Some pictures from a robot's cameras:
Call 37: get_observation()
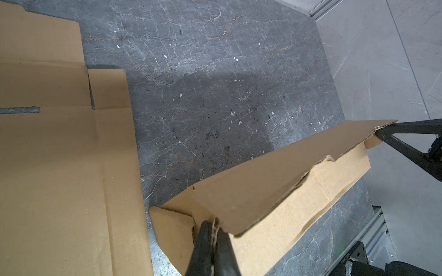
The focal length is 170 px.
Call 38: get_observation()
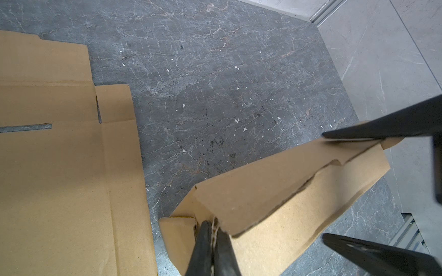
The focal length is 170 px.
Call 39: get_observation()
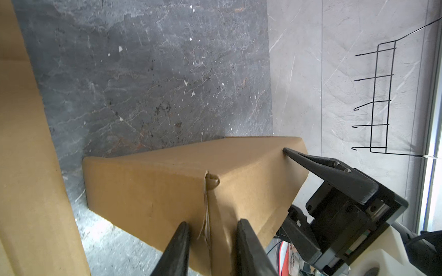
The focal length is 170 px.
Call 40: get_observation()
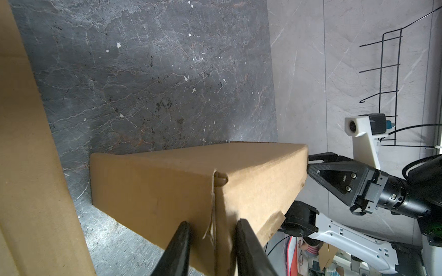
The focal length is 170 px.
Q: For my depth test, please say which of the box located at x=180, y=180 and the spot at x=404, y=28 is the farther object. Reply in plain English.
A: The spot at x=404, y=28 is farther.
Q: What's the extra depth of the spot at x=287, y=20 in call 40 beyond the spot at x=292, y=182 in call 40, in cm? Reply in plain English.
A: It's 46.2cm farther away.
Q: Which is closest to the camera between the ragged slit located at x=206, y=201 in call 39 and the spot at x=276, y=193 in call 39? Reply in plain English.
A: The ragged slit located at x=206, y=201 in call 39, I think.
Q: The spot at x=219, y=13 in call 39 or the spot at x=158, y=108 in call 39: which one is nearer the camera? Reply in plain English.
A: The spot at x=158, y=108 in call 39 is nearer.
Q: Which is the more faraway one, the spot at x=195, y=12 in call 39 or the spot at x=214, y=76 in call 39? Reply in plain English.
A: The farther one is the spot at x=214, y=76 in call 39.
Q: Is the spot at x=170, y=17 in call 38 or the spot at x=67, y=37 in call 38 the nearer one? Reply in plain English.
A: Should be the spot at x=67, y=37 in call 38.
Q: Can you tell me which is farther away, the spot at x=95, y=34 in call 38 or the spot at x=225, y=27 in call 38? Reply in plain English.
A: I think the spot at x=225, y=27 in call 38.
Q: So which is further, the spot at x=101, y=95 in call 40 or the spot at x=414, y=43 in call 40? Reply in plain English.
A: I'd go with the spot at x=414, y=43 in call 40.
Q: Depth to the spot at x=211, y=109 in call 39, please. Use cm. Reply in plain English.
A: 35.6cm from the camera.
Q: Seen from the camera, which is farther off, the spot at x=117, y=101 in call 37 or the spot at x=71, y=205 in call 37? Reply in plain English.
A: The spot at x=117, y=101 in call 37 is further.
